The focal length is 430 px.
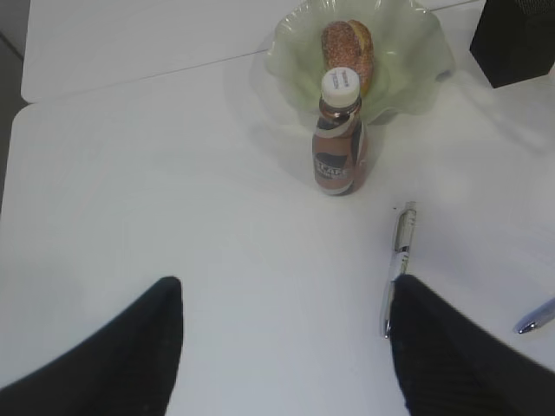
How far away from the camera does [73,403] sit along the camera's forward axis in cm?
6.4

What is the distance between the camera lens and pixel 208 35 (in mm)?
633

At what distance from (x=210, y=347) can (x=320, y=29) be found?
421 mm

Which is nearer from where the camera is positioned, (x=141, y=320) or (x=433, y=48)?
(x=141, y=320)

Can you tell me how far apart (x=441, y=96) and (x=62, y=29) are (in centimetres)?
57.9

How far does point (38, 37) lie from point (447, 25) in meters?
0.614

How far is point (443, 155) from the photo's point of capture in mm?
493

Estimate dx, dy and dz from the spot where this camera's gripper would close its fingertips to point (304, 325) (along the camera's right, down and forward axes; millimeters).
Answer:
(24, 99, 303)

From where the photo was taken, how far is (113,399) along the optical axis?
75 millimetres

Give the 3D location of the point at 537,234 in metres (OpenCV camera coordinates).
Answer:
(0.264, 0.041, 0.438)

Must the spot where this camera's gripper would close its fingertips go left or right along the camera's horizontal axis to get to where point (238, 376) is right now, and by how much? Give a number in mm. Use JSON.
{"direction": "left", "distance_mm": 40}

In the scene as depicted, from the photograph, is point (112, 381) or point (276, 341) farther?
point (276, 341)

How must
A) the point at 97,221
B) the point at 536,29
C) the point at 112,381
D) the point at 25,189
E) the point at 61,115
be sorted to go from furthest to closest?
the point at 61,115 → the point at 25,189 → the point at 97,221 → the point at 536,29 → the point at 112,381

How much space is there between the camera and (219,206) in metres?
0.497

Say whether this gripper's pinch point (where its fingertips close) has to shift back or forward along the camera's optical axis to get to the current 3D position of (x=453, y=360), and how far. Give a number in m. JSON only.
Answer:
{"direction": "back", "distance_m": 0.040}

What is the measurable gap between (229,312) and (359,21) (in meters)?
0.411

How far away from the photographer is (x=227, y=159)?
527 mm

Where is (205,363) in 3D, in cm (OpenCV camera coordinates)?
(-7.0, 16.6, 41.9)

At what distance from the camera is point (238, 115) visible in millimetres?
556

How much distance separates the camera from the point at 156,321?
97mm

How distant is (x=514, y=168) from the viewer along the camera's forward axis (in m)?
0.475

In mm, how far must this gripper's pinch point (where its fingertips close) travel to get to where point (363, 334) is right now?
321

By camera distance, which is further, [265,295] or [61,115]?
[61,115]

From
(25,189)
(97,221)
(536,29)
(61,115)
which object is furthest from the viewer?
(61,115)

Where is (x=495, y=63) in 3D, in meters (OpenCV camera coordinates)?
(0.258, -0.155, 0.511)

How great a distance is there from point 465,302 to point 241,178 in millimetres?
274

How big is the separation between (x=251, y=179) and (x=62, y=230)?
0.231m
